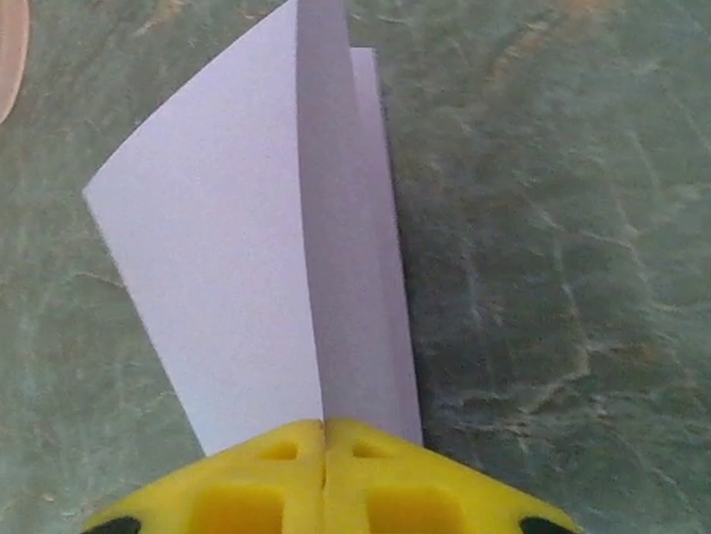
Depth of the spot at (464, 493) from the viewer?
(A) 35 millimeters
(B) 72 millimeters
(B)
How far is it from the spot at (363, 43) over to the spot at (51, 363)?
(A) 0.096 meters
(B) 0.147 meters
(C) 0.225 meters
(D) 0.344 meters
(C)
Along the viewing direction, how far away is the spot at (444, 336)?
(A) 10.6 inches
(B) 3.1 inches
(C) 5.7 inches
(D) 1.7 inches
(C)
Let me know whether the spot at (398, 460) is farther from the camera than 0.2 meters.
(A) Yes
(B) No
(B)
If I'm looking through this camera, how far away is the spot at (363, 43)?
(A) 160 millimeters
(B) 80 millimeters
(A)
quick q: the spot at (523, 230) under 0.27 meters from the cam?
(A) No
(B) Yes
(B)
